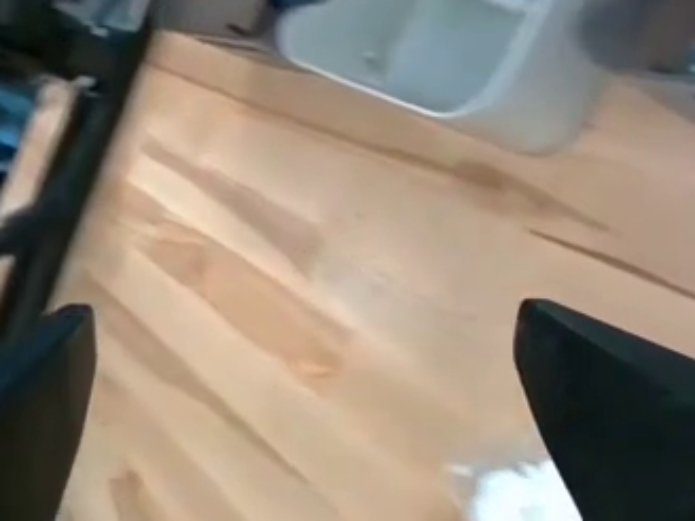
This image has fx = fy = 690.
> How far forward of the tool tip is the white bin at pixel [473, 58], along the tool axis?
about 11.0in
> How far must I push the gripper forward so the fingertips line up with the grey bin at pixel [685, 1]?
about 8.5in
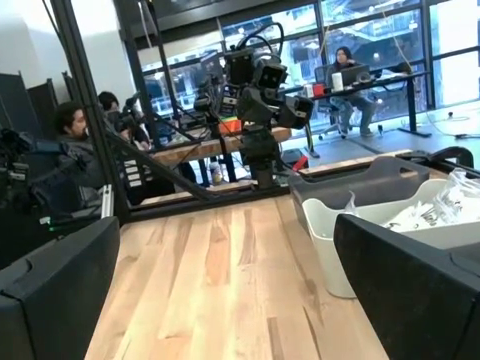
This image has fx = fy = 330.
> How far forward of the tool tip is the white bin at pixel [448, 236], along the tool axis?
about 7.6in
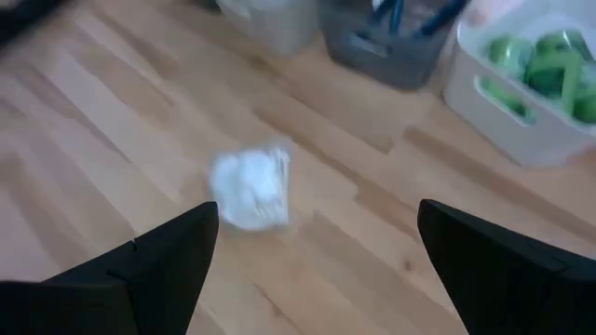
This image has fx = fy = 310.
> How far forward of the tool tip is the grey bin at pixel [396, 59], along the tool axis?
about 8.4in
